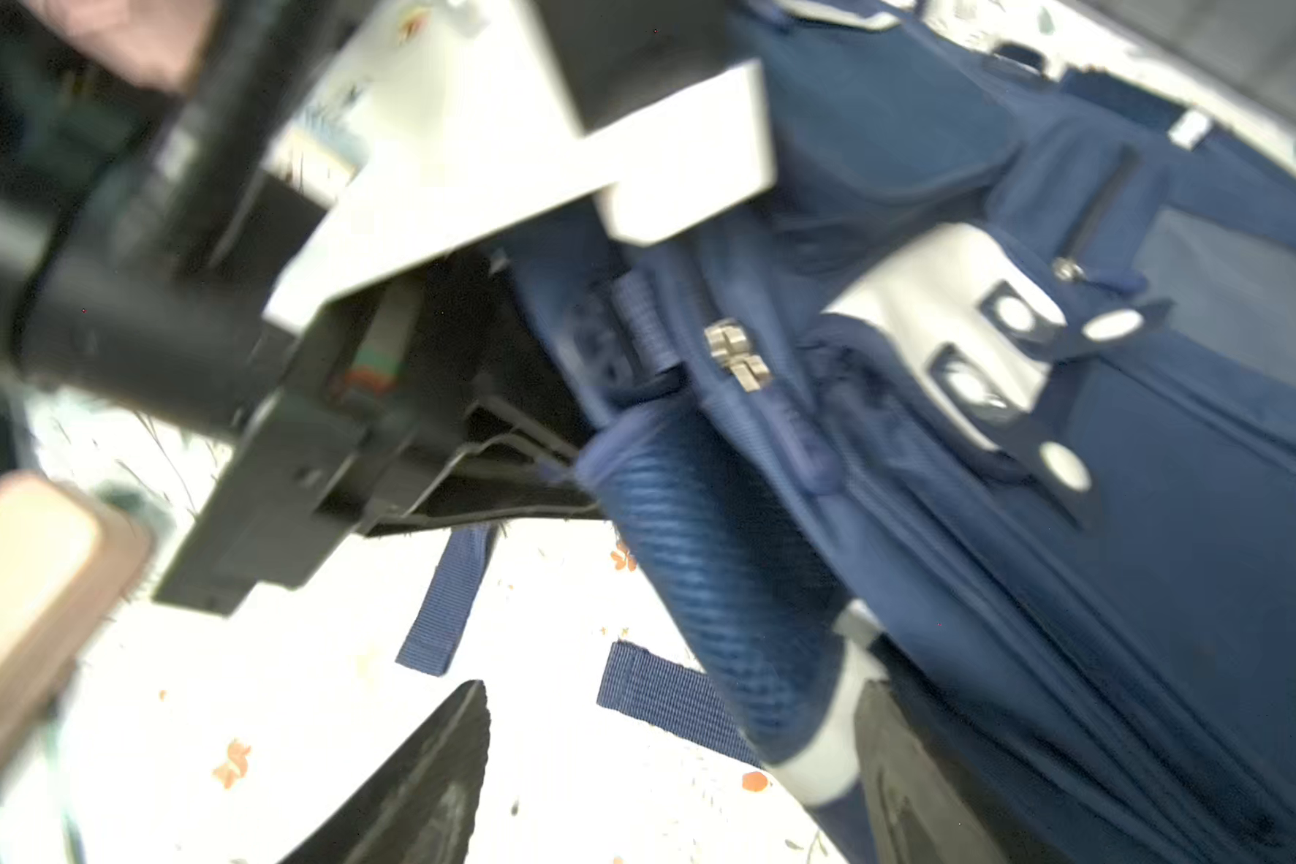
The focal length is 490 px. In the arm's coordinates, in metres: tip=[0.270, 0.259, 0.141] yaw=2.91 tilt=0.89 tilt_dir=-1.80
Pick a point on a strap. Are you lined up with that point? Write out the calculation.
Strap: pixel (676, 699)
Going straight down, the gripper lands at: (677, 681)
Gap right in the image ≈ -0.001 m
Gap up in the image ≈ -0.006 m
Image right, in the arm's axes = (cos(yaw), sin(yaw)) = (cos(2.91), sin(2.91)) = (-0.973, 0.230)
Image up, in the arm's axes = (-sin(yaw), cos(yaw)) = (-0.230, -0.973)
Move = gap right × image right + gap up × image up = -0.001 × (-0.973, 0.230) + (-0.006) × (-0.230, -0.973) = (0.002, 0.006) m
New position = tip + move = (0.270, 0.259) + (0.002, 0.006) = (0.272, 0.265) m
Length of the move = √(0.002² + 0.006²) = 0.006 m
Lined up (within 0.02 m)? 0.006 < 0.02, so yes
